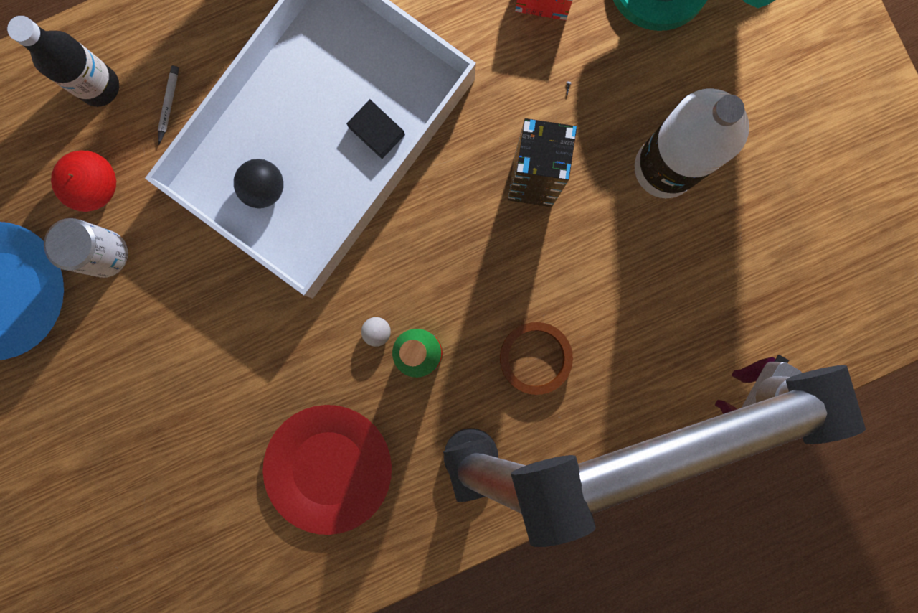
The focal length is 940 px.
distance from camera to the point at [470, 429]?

Roughly 1.26 m.

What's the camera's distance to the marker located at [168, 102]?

About 1.30 m from the camera.

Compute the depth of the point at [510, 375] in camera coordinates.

It's about 1.26 m away.

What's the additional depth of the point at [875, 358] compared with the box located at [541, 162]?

0.19 m more distance.

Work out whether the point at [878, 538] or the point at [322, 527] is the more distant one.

The point at [878, 538] is the farther one.

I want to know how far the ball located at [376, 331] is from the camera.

That's 1.25 m.

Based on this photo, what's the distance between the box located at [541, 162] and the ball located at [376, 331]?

Close to 0.33 m.

